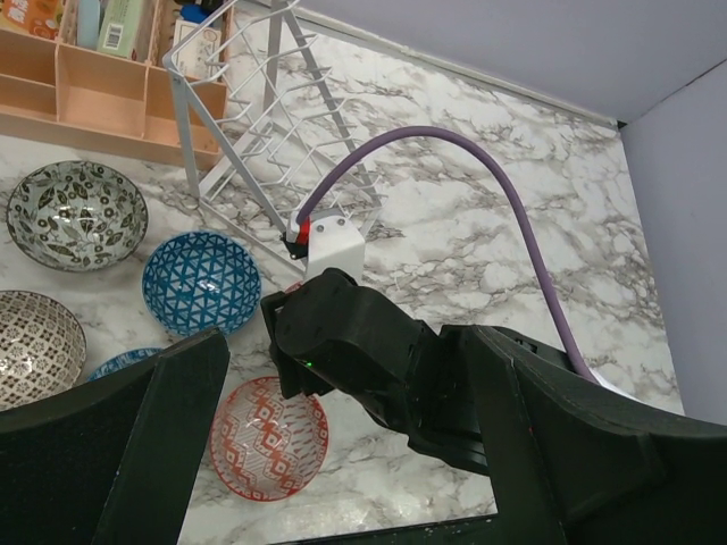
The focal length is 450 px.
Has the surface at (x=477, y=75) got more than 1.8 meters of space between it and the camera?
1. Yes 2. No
2.
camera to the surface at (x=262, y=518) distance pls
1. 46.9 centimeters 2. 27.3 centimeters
1.
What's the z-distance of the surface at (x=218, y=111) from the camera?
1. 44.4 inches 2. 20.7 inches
2.
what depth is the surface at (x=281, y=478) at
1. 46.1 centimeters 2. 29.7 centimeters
1.
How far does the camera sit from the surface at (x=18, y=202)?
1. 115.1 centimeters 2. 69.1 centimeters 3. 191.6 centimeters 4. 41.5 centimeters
4.
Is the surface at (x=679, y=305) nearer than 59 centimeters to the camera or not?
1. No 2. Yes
1.
